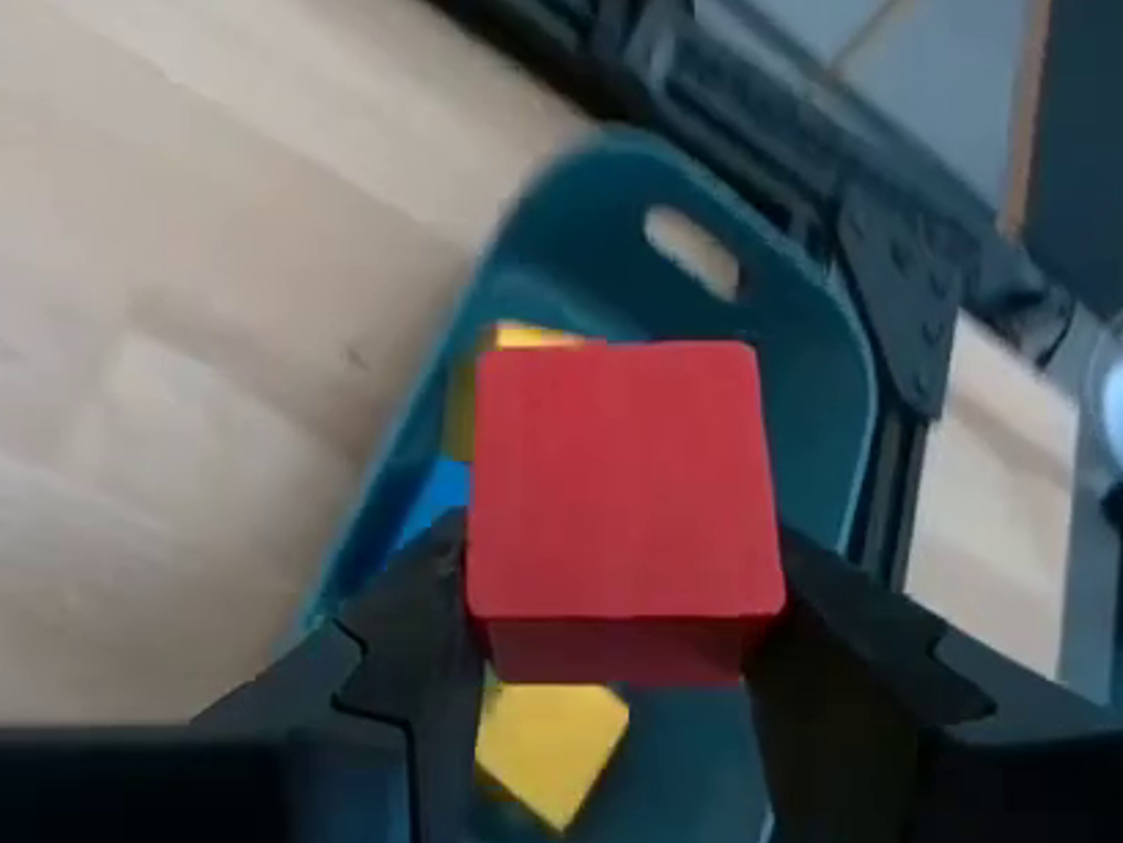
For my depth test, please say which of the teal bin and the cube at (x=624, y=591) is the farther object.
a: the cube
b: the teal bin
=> b
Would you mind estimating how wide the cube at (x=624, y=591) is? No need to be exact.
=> 3 cm.
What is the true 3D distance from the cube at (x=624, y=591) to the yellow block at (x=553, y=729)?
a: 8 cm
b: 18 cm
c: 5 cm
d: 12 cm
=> d
